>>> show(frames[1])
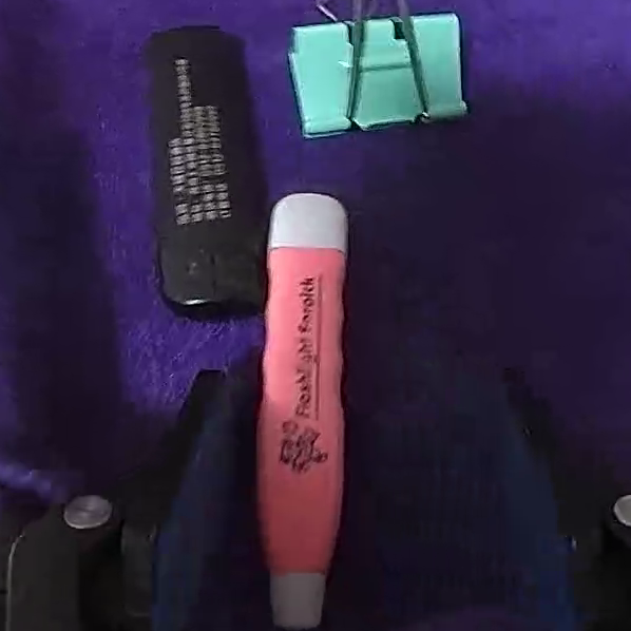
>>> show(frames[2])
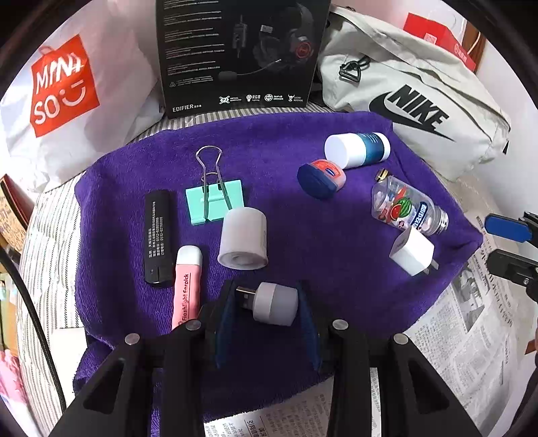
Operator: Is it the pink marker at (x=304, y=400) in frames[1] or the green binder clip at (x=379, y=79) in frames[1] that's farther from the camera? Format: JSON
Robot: {"value": "green binder clip"}
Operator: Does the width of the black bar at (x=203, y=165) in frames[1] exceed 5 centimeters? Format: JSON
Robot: {"value": false}
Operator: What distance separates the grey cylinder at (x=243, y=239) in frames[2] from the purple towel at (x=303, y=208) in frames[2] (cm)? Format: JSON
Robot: {"value_cm": 6.9}
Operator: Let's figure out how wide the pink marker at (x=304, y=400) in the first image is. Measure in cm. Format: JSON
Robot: {"value_cm": 1.6}
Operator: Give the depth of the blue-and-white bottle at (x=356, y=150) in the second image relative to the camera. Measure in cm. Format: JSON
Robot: {"value_cm": 17.1}
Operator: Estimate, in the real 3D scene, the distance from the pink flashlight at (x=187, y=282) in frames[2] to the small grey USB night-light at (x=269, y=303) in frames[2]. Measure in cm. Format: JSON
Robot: {"value_cm": 5.1}
